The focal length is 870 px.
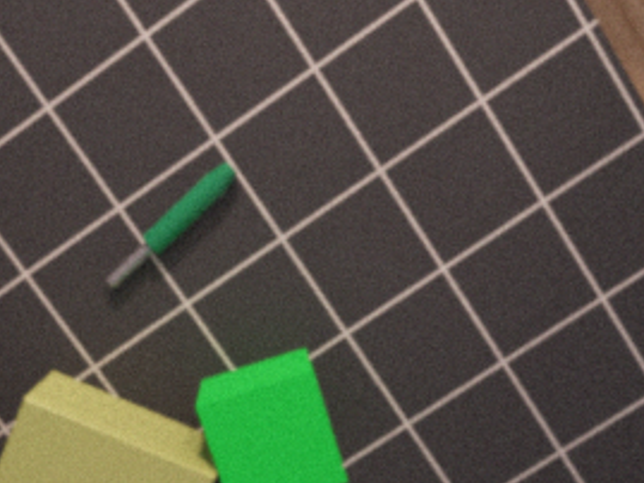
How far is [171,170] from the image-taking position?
27.5 cm

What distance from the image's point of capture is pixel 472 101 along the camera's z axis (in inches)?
11.07

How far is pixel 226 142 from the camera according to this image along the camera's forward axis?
0.904ft

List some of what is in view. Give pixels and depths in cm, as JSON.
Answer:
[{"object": "plug", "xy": [178, 218], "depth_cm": 26.8}, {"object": "cube", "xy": [269, 433], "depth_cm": 24.6}, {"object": "block", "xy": [104, 474], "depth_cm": 24.1}]

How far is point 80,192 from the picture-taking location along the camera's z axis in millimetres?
273

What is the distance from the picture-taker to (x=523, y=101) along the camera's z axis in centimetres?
28.2

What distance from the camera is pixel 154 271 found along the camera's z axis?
27.6cm

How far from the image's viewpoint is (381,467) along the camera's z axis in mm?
286
